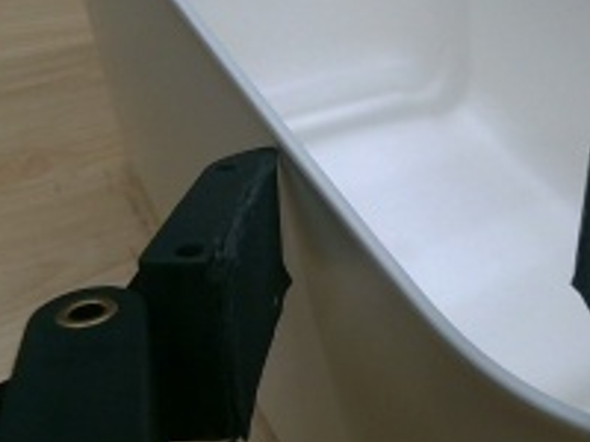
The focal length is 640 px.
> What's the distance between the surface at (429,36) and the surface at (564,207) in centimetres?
~11.3 cm
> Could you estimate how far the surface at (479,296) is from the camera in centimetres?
~24.8 cm
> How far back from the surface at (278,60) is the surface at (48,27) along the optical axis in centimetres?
~5.8 cm
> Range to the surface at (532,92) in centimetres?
~29.6 cm
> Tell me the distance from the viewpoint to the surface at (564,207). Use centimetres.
~27.5 cm
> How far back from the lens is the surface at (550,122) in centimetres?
~29.0 cm
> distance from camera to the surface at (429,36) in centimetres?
~32.2 cm
